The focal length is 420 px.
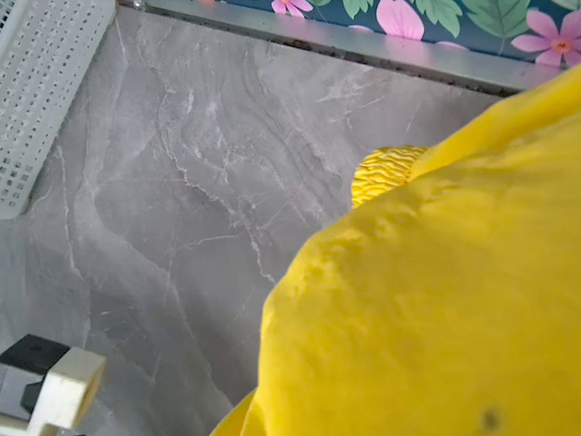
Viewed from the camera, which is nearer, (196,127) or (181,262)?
(181,262)

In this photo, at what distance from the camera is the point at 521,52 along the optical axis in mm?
300

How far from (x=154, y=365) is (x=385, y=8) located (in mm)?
342

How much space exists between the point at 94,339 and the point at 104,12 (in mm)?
350

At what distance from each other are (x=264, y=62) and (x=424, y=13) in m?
0.15

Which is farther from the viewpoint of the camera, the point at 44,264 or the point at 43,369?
the point at 44,264

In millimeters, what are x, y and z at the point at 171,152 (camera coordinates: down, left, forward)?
(-61, 117, 424)

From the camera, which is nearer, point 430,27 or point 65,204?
point 430,27

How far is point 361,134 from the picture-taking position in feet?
1.09

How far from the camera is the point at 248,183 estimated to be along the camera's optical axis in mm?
372

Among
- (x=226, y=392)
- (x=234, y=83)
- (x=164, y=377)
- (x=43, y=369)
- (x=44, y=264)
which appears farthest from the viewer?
(x=44, y=264)

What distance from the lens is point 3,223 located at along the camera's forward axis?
1.712ft

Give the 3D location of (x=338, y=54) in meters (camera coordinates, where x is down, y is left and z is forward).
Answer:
(-0.136, -0.045, 0.374)

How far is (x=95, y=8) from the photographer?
19.42 inches

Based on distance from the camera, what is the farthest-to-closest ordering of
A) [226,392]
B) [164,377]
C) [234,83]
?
[234,83]
[164,377]
[226,392]

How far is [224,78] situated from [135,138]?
0.12 meters

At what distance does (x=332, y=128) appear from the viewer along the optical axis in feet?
1.14

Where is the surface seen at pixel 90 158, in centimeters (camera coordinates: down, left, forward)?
(-6.1, 22.0, 47.7)

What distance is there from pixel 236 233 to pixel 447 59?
0.714 feet

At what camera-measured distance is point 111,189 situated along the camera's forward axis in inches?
17.70

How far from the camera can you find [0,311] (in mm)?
482

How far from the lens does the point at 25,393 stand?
0.22 metres

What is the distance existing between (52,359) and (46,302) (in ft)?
0.83
